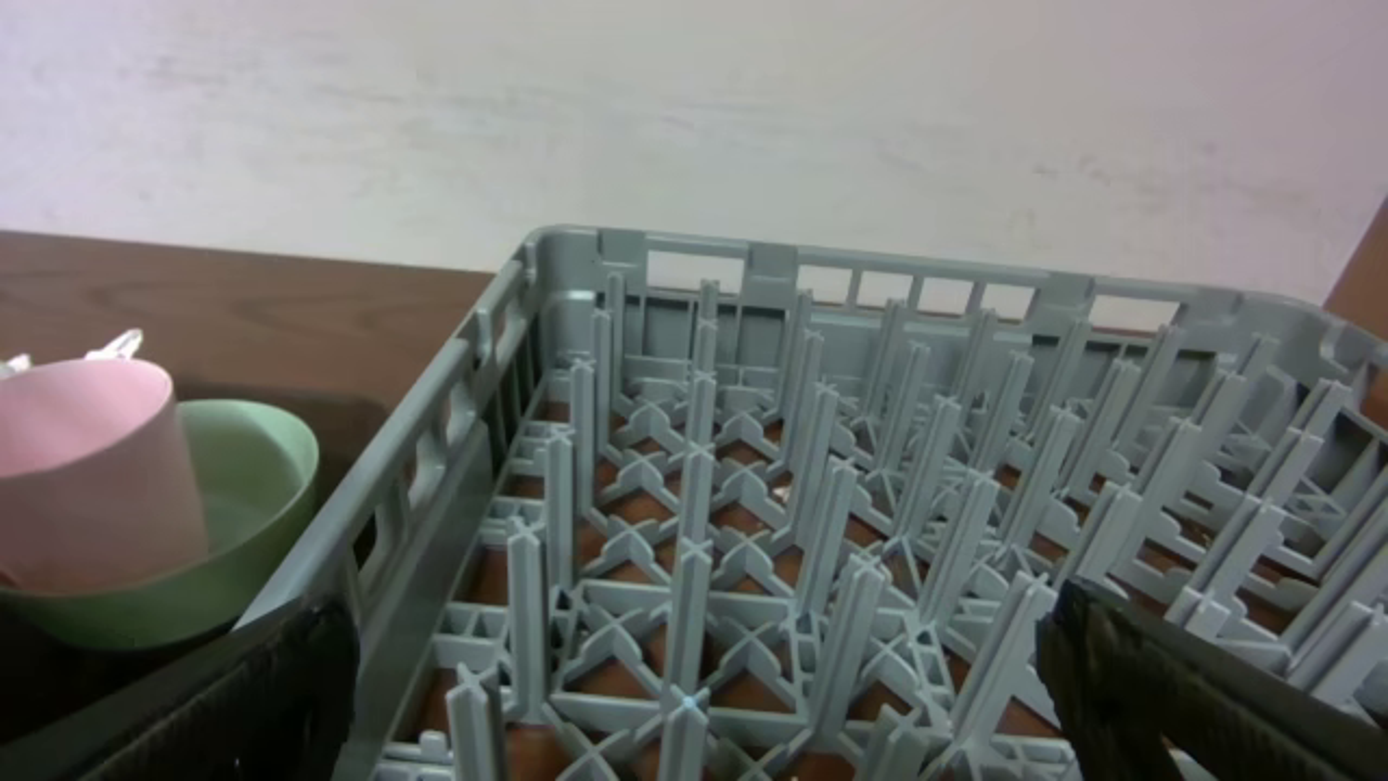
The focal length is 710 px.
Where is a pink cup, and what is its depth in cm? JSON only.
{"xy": [103, 530], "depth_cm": 24.2}
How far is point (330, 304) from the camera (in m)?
0.55
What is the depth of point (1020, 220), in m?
0.57
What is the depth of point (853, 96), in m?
0.54
